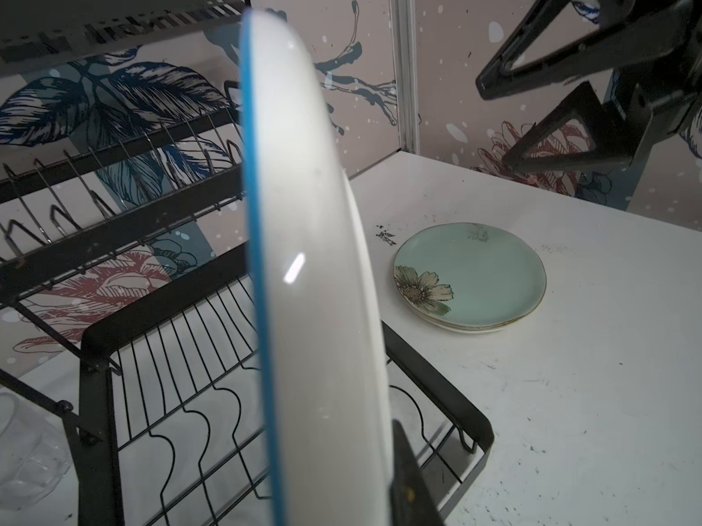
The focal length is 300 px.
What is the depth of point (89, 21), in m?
0.282
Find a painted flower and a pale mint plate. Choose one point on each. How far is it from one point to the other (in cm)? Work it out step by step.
Painted flower: at (422, 293), depth: about 41.2 cm
Pale mint plate: at (470, 276), depth: about 43.0 cm
Difference in the image plane: about 7.4 cm
Depth difference = 43.0 - 41.2 = 1.8 cm
Straight-line distance = sqrt(difference in the image plane^2 + depth difference^2) = sqrt(7.4^2 + 1.8^2) = 7.6 cm
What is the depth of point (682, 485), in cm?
24.7
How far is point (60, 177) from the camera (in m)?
0.308
